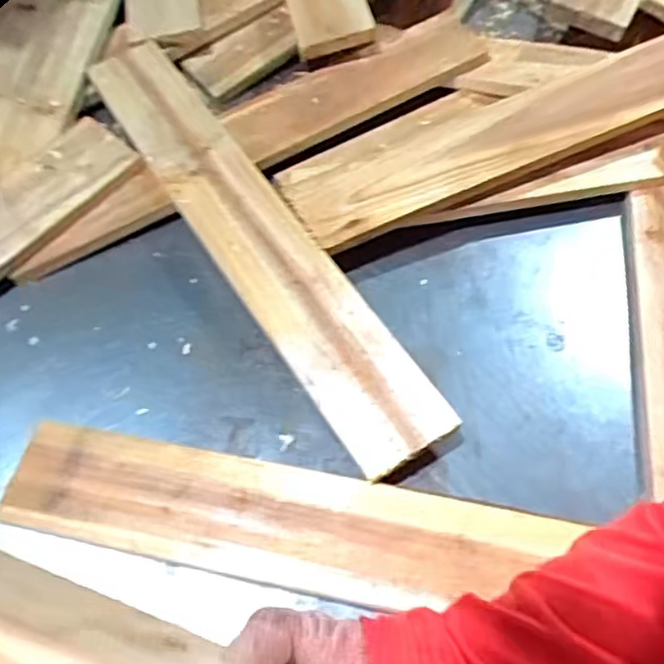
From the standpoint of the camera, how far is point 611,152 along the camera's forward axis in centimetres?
60.4

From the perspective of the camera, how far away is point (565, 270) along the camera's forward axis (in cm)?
58.8

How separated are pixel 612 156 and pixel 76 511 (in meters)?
0.549

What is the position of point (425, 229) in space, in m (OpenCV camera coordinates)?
(0.085, -0.093, 0.589)

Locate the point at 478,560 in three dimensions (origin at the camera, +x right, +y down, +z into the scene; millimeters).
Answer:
(95, 149, 421)

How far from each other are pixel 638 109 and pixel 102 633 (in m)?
0.596

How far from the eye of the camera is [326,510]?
447 millimetres

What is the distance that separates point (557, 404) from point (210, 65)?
51.0 cm

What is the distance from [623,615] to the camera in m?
0.293

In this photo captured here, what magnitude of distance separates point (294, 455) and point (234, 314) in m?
0.139

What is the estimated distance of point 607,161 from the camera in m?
0.599

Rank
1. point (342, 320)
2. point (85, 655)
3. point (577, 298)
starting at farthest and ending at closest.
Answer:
point (577, 298) > point (342, 320) > point (85, 655)

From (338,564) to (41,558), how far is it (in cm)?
20.2

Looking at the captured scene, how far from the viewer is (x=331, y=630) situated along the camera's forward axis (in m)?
0.321

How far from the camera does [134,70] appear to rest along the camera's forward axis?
66.5 cm

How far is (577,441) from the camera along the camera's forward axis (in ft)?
1.610

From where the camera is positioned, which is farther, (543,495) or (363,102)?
(363,102)

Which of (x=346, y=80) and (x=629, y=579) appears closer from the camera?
(x=629, y=579)

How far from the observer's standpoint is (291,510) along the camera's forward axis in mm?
449

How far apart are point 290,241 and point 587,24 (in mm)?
396

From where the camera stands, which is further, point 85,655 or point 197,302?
point 197,302

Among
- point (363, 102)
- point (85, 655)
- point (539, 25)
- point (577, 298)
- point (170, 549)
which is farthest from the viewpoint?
point (539, 25)

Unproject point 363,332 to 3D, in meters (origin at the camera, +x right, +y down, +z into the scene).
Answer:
(0.025, 0.000, 0.508)
